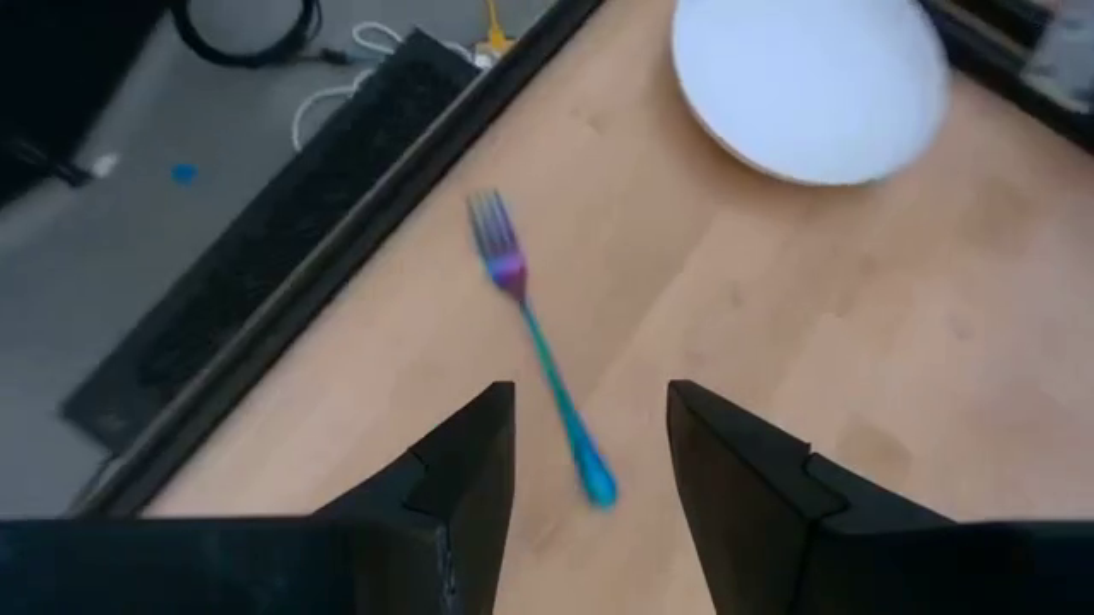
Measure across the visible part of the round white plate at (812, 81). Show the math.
Actual size ~ 18.8 cm
Edges: (682, 93), (946, 93)
Apparent size = 946 - 682 = 264 px
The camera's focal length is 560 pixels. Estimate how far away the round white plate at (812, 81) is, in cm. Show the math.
Distance = focal length * actual size / apparent size = 560 * 18.8 / 264 = 39.9 cm
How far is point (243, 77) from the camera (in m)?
1.282
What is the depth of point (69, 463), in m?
1.059
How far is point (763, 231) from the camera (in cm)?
37.0
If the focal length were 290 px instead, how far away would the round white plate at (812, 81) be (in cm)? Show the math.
Distance = focal length * actual size / apparent size = 290 * 18.8 / 264 = 20.7 cm
